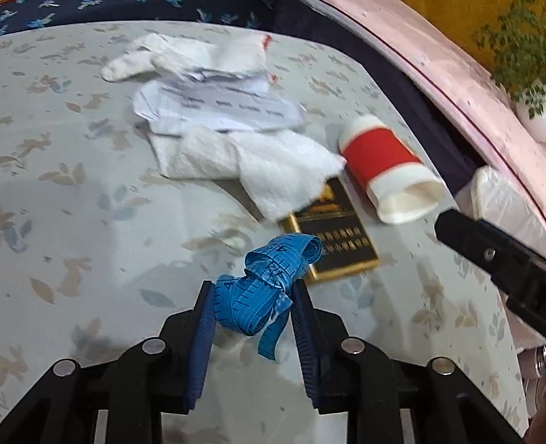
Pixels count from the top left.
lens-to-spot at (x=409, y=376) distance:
7.1 centimeters
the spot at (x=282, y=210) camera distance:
18.6 centimeters
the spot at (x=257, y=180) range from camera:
17.8 centimeters
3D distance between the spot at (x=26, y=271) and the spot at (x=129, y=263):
6.4 centimeters
